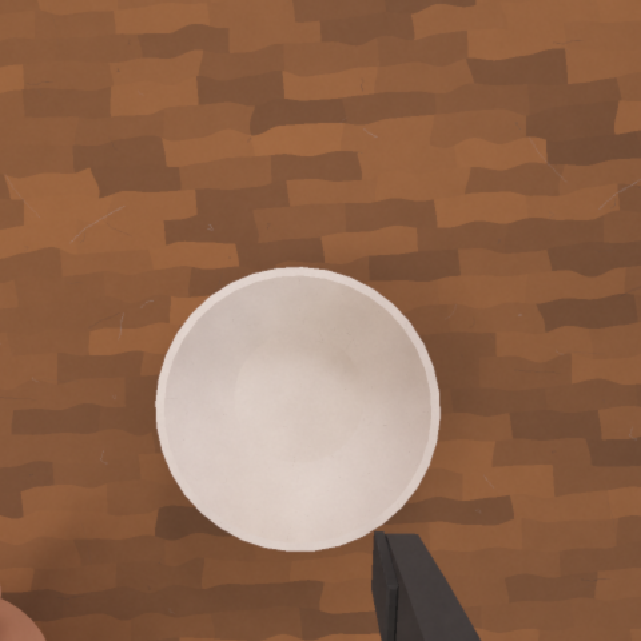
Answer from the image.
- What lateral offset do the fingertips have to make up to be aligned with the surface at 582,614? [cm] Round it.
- The side offset from the fingertips to the surface at 582,614 works out to 14 cm right.
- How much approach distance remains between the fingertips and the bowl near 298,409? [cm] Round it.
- Ignoring sideways offset, the bowl near 298,409 is ahead of the fingertips along the tool axis by 11 cm.
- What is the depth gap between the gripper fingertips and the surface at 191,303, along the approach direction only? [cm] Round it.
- Along the gripper's pointing direction, the surface at 191,303 lies ahead of the fingertips by 12 cm.
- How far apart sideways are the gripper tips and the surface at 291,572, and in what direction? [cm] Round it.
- Lining my fingers up with the surface at 291,572 takes a sideways move of 2 cm right.
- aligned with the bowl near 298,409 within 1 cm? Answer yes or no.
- no
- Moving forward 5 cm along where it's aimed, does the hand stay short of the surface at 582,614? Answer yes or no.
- yes
